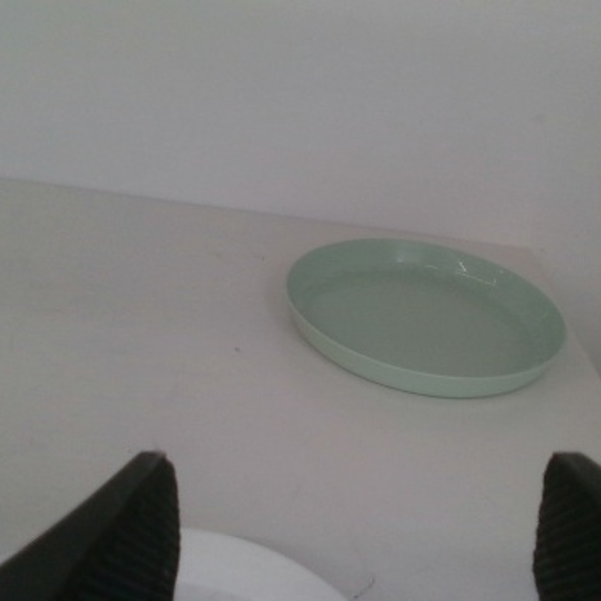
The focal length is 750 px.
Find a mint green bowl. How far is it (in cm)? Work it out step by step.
Pixel: (426, 314)
Edges: (285, 284), (557, 352)
Apparent size = √((557 - 285)² + (352 - 284)²) = 280 px
Real size ≈ 18.4 cm
Depth = focal length × real size / apparent size = 750 × 18.4 / 280 = 49.3 cm
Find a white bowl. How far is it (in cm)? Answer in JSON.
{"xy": [227, 566], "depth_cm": 29.7}
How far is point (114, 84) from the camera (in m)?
0.600
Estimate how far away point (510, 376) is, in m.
0.448
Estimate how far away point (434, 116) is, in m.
0.613
